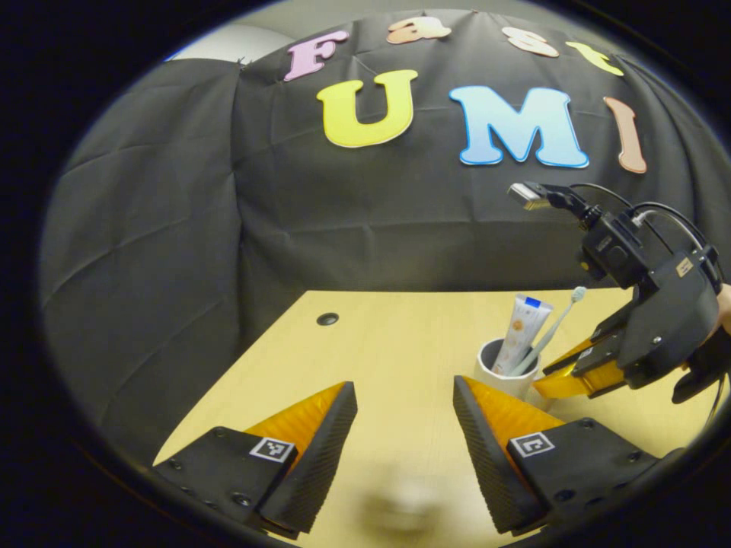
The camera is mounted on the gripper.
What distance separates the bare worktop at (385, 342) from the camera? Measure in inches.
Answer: 18 inches
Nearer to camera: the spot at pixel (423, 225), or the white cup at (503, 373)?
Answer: the white cup at (503, 373)
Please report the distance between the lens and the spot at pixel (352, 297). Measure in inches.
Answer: 27 inches
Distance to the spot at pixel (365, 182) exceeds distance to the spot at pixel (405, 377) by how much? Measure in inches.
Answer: 12 inches
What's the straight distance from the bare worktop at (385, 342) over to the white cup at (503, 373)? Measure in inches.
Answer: 10 inches
